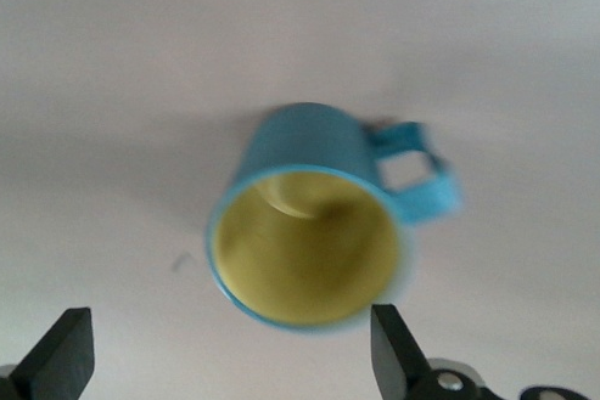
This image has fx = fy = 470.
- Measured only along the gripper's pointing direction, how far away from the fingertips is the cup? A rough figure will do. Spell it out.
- Nine centimetres
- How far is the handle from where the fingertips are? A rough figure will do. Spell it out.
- Thirteen centimetres
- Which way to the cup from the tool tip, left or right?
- Right
